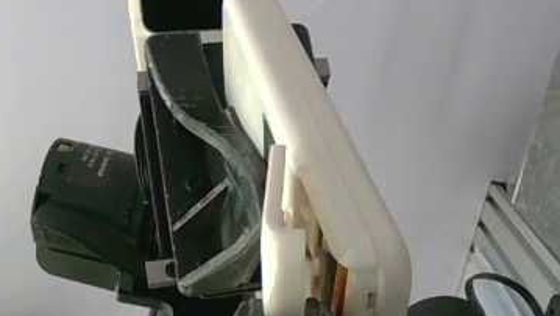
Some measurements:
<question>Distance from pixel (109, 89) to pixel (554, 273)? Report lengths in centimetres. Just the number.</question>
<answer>43.8</answer>
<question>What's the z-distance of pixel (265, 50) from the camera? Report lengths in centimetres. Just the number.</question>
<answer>18.6</answer>
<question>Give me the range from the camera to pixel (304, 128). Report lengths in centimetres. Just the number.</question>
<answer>15.5</answer>
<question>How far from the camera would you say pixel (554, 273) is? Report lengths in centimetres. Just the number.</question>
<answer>52.1</answer>
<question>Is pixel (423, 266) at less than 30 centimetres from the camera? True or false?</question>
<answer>False.</answer>
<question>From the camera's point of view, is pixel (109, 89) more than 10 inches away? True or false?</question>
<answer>True.</answer>
